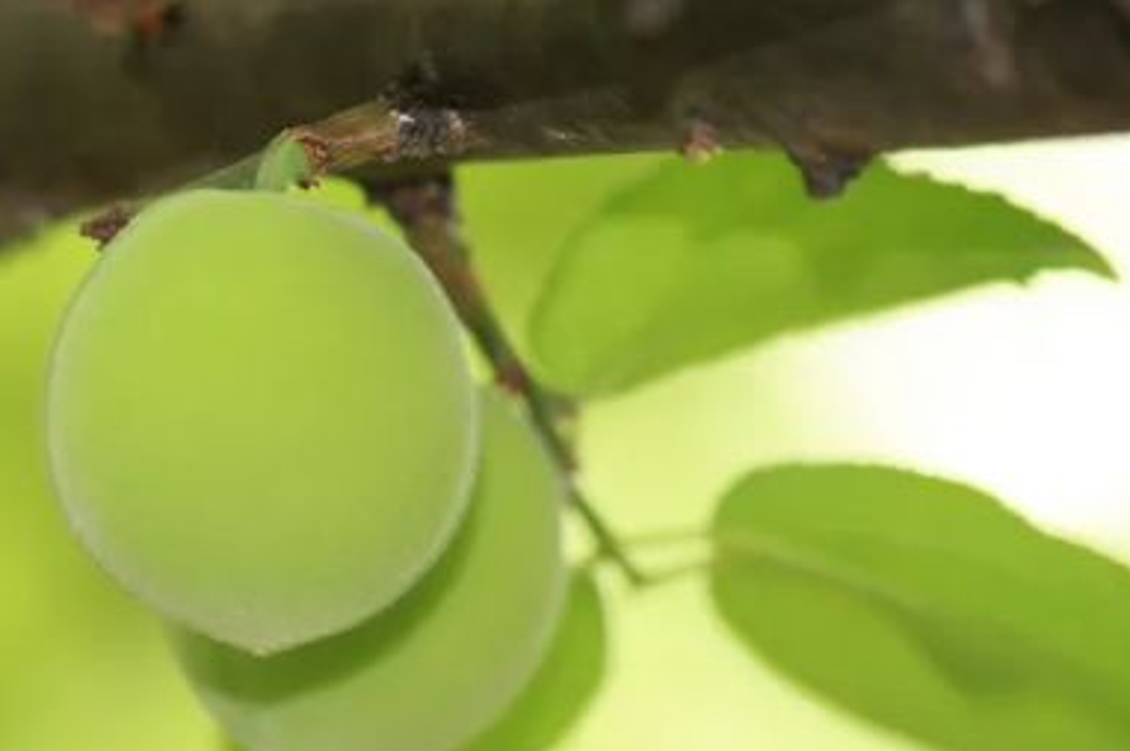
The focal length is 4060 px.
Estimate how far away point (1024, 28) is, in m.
0.259
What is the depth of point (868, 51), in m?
0.267
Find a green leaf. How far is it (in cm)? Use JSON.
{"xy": [764, 261], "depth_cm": 33.2}
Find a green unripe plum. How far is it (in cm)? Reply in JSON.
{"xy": [258, 418], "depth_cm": 29.8}
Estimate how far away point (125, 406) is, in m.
0.300
